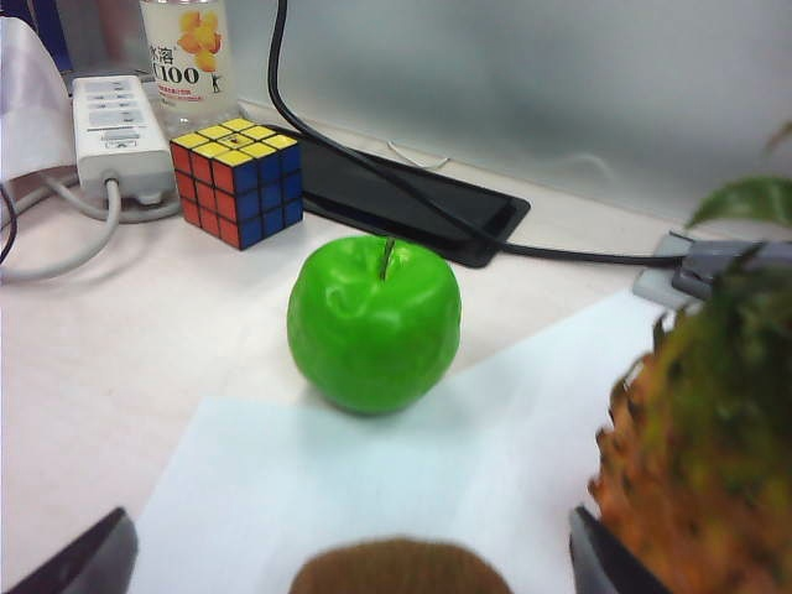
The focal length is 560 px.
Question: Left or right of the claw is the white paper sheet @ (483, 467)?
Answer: right

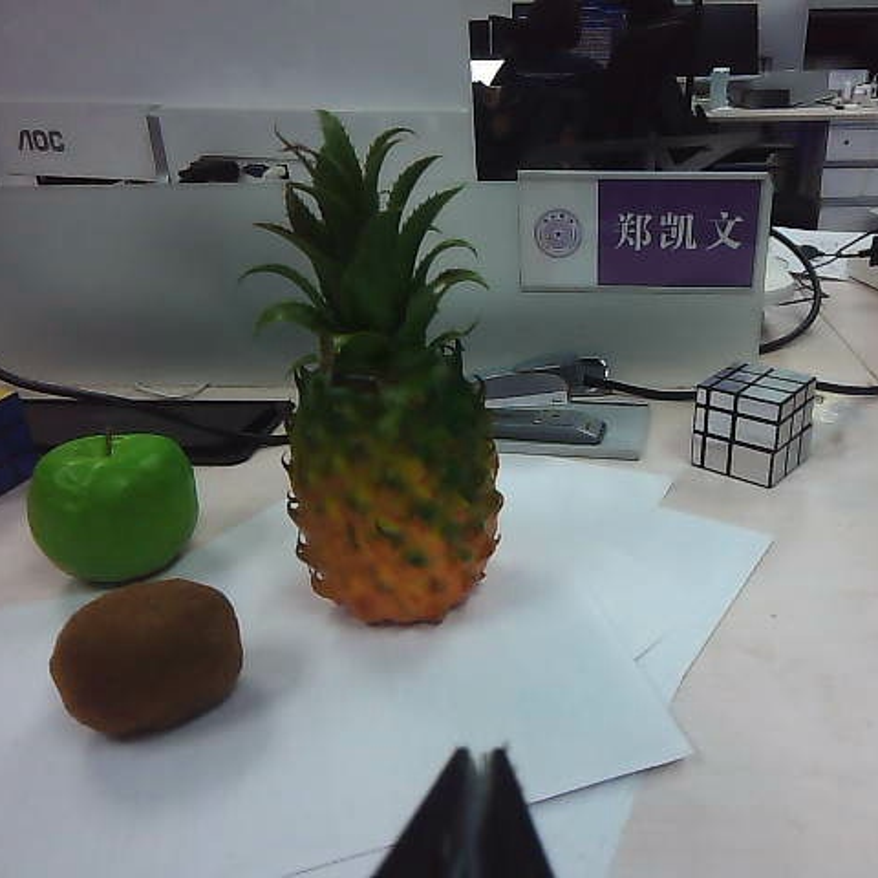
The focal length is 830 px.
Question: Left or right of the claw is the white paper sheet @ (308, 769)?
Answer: left

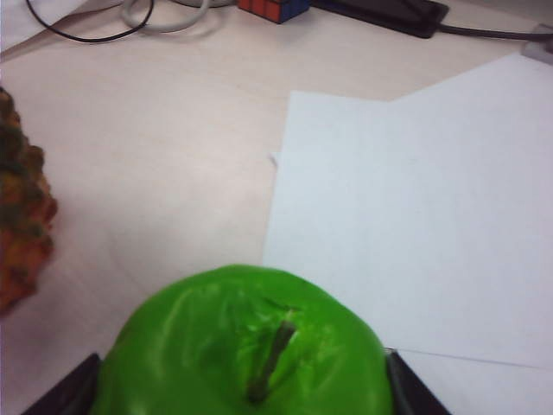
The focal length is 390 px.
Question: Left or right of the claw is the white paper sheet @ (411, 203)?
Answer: right

